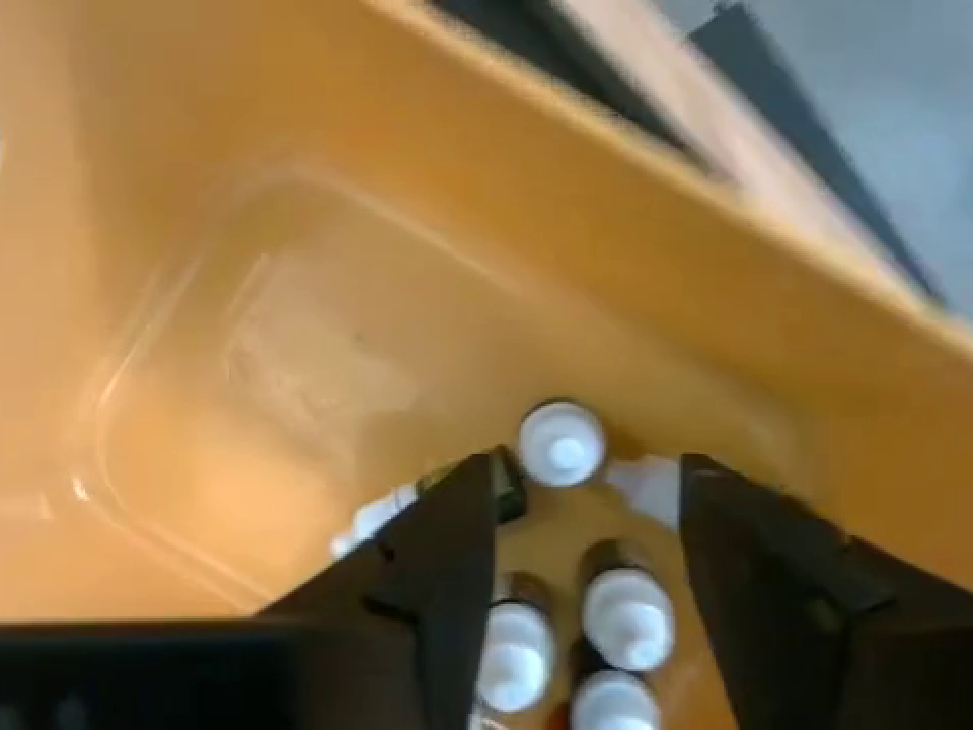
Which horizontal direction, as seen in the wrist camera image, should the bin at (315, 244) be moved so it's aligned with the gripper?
right
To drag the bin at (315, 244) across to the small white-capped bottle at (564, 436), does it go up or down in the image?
down
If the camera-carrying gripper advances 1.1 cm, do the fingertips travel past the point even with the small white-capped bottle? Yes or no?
no
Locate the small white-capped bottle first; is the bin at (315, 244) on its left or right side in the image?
left
